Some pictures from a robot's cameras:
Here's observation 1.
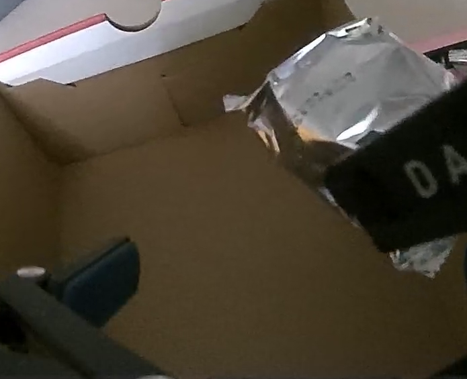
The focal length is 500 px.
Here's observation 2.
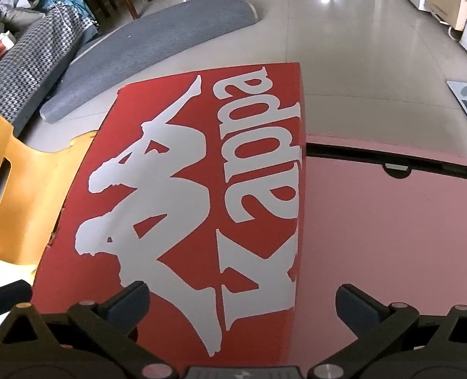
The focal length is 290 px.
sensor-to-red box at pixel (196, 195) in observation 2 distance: 237 mm.
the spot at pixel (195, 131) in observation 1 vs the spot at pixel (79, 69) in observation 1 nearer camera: The spot at pixel (79, 69) in observation 1.
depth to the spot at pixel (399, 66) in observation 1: 153 mm.
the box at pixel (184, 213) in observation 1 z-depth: 337 mm.
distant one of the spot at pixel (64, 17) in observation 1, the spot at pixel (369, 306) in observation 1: The spot at pixel (64, 17) in observation 1.
